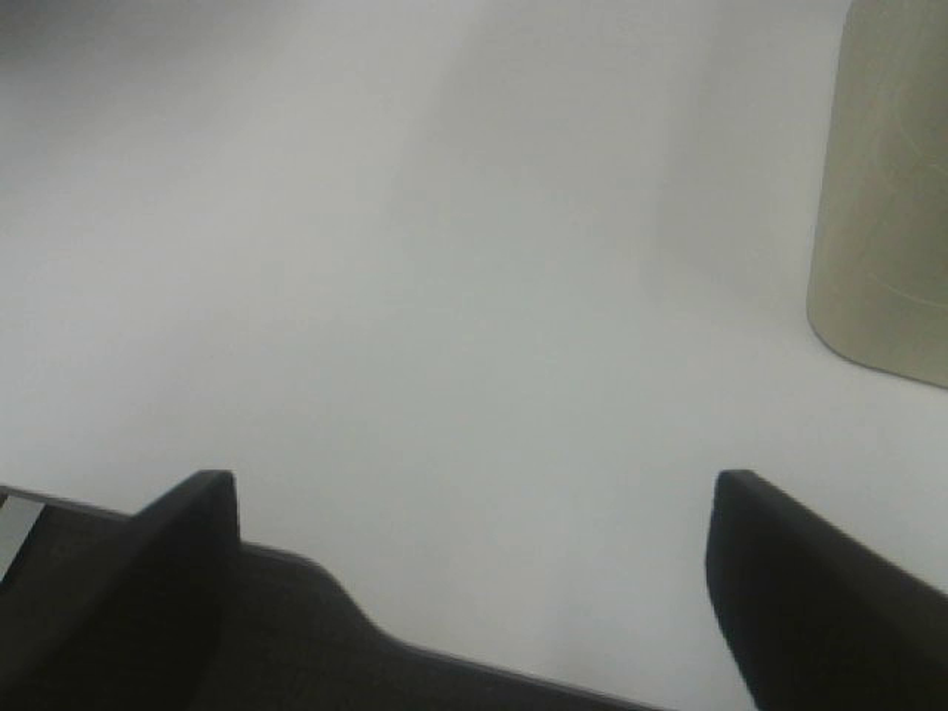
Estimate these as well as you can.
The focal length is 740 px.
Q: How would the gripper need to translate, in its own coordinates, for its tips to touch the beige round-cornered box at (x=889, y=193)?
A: 17.4 centimeters right, 1.5 centimeters up, 20.1 centimeters forward
